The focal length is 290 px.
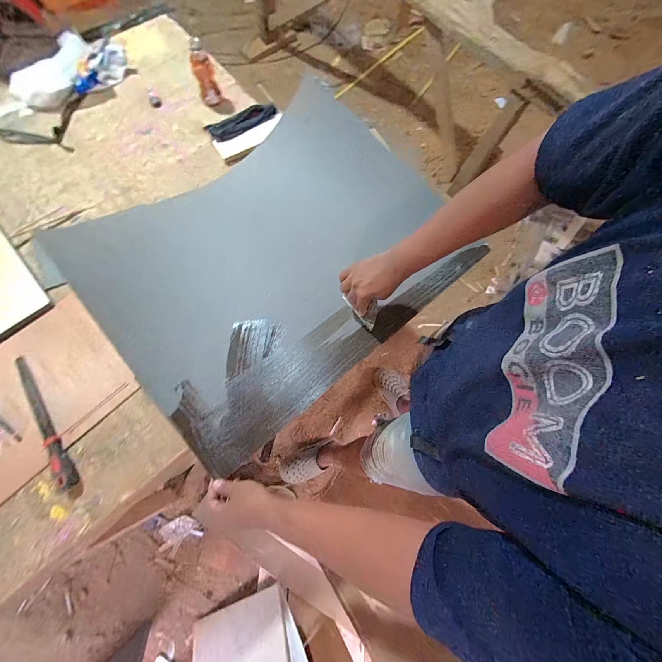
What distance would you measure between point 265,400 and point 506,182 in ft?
1.804

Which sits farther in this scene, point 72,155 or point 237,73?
point 237,73

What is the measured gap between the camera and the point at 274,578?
46.23 inches

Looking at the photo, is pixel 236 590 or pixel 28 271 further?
pixel 236 590

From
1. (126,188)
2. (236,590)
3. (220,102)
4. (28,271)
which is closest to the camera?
(28,271)

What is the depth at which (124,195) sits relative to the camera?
0.776 m

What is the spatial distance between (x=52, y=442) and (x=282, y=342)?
0.490 metres

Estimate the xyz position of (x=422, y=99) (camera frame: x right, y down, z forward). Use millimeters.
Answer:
(718, -1809, 2276)

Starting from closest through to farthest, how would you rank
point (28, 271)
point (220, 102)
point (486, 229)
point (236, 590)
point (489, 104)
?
point (486, 229) < point (28, 271) < point (220, 102) < point (236, 590) < point (489, 104)

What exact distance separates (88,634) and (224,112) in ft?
6.587

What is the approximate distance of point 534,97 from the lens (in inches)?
44.28

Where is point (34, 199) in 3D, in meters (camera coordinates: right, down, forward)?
(-0.774, -0.344, 0.762)

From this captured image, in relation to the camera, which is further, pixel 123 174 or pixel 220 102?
pixel 220 102

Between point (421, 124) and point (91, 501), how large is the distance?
2.468 m

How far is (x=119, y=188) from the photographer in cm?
78.0

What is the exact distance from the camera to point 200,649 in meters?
1.094

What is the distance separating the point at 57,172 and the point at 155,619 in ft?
5.323

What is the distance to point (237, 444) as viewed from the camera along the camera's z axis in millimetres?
575

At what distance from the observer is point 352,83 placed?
2075 mm

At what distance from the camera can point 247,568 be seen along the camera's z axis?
1.197 m

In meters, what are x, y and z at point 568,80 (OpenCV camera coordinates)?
(0.868, -0.916, 1.066)

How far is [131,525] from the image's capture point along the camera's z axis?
1041mm

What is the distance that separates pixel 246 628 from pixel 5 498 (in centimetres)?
102.9
